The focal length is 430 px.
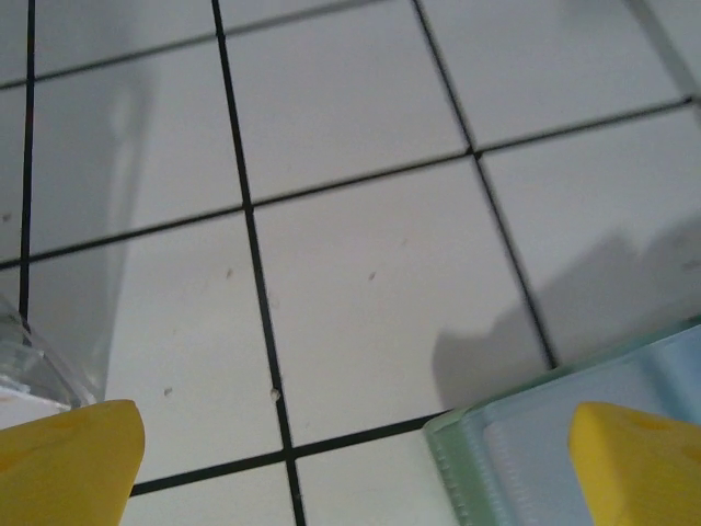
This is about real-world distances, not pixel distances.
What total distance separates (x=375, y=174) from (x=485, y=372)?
91mm

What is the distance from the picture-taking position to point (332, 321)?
167mm

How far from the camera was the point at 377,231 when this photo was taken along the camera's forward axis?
0.177 meters

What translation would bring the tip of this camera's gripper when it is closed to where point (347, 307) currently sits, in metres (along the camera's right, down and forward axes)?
(-0.002, -0.018, 0.075)

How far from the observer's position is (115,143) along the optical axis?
0.663ft

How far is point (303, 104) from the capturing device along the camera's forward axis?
0.201 m

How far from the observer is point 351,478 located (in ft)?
0.489

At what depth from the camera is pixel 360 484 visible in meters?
0.148

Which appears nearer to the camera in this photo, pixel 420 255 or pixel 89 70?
pixel 420 255

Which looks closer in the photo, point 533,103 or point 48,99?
point 533,103

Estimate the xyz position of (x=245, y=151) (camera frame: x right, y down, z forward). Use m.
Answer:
(-0.046, -0.051, 0.195)

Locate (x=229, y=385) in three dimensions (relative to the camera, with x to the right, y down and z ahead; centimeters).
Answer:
(-4.5, 4.5, 16.2)

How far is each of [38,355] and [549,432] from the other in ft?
0.632

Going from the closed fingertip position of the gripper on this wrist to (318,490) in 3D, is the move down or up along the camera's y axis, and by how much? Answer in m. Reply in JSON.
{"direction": "down", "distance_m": 0.043}

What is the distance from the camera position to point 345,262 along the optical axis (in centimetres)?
17.4

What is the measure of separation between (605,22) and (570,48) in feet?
0.076

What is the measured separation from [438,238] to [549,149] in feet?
0.207

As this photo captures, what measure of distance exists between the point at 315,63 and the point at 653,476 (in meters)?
0.201

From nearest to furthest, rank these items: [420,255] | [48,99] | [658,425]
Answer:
[658,425], [420,255], [48,99]

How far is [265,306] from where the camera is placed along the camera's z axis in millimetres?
171

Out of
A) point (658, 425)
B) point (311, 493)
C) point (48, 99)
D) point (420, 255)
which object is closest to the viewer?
point (658, 425)

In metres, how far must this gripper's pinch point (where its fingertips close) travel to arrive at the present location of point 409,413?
0.067

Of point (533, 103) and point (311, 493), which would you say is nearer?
point (311, 493)

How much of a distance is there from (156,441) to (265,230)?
0.090 metres

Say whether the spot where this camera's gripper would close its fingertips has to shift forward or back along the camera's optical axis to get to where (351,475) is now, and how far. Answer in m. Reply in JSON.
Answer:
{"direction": "forward", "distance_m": 0.056}

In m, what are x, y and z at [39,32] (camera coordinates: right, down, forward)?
(-0.164, -0.124, 0.229)

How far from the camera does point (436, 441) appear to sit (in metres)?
0.150
